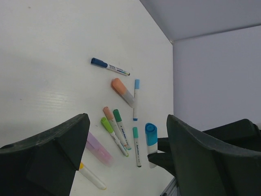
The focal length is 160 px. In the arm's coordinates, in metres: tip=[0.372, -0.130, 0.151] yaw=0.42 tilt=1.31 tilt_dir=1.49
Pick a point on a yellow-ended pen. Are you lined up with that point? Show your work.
Yellow-ended pen: pixel (91, 176)
Going straight down, the gripper lands at: (38, 116)
Gap right in the picture ≈ 0.107 m
Gap up in the picture ≈ -0.110 m
Picture right, in the arm's axes = (cos(yaw), sin(yaw)) = (cos(0.42), sin(0.42)) = (0.913, 0.408)
Picture up, in the arm's axes = (-sin(yaw), cos(yaw)) = (-0.408, 0.913)
Move = gap right × picture right + gap up × picture up = 0.107 × (0.913, 0.408) + (-0.110) × (-0.408, 0.913) = (0.143, -0.057) m
New position = tip + move = (0.372, -0.130) + (0.143, -0.057) = (0.515, -0.187) m
Length of the move = √(0.143² + (-0.057)²) = 0.154 m
Lined up (within 0.02 m)? 0.154 ≥ 0.02, so no
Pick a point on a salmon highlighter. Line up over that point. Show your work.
Salmon highlighter: pixel (122, 91)
Going straight down, the gripper lands at: (38, 116)
Gap right in the picture ≈ 0.188 m
Gap up in the picture ≈ 0.064 m
Picture right, in the arm's axes = (cos(yaw), sin(yaw)) = (cos(0.42), sin(0.42)) = (0.913, 0.408)
Picture up, in the arm's axes = (-sin(yaw), cos(yaw)) = (-0.408, 0.913)
Move = gap right × picture right + gap up × picture up = 0.188 × (0.913, 0.408) + 0.064 × (-0.408, 0.913) = (0.146, 0.135) m
New position = tip + move = (0.372, -0.130) + (0.146, 0.135) = (0.518, 0.005) m
Length of the move = √(0.146² + 0.135²) = 0.199 m
Lined up to begin with (within 0.02 m)? 0.199 ≥ 0.02, so no
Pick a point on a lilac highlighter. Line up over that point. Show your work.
Lilac highlighter: pixel (98, 148)
Going straight down, the gripper lands at: (38, 116)
Gap right in the picture ≈ 0.111 m
Gap up in the picture ≈ -0.057 m
Picture right, in the arm's axes = (cos(yaw), sin(yaw)) = (cos(0.42), sin(0.42)) = (0.913, 0.408)
Picture up, in the arm's axes = (-sin(yaw), cos(yaw)) = (-0.408, 0.913)
Move = gap right × picture right + gap up × picture up = 0.111 × (0.913, 0.408) + (-0.057) × (-0.408, 0.913) = (0.125, -0.007) m
New position = tip + move = (0.372, -0.130) + (0.125, -0.007) = (0.497, -0.137) m
Length of the move = √(0.125² + (-0.007)²) = 0.125 m
Lined up to begin with (within 0.02 m)? 0.125 ≥ 0.02, so no
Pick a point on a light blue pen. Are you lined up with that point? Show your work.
Light blue pen: pixel (136, 100)
Going straight down, the gripper lands at: (38, 116)
Gap right in the picture ≈ 0.279 m
Gap up in the picture ≈ 0.054 m
Picture right, in the arm's axes = (cos(yaw), sin(yaw)) = (cos(0.42), sin(0.42)) = (0.913, 0.408)
Picture up, in the arm's axes = (-sin(yaw), cos(yaw)) = (-0.408, 0.913)
Move = gap right × picture right + gap up × picture up = 0.279 × (0.913, 0.408) + 0.054 × (-0.408, 0.913) = (0.233, 0.163) m
New position = tip + move = (0.372, -0.130) + (0.233, 0.163) = (0.605, 0.033) m
Length of the move = √(0.233² + 0.163²) = 0.284 m
Lined up (within 0.02 m)? 0.284 ≥ 0.02, so no
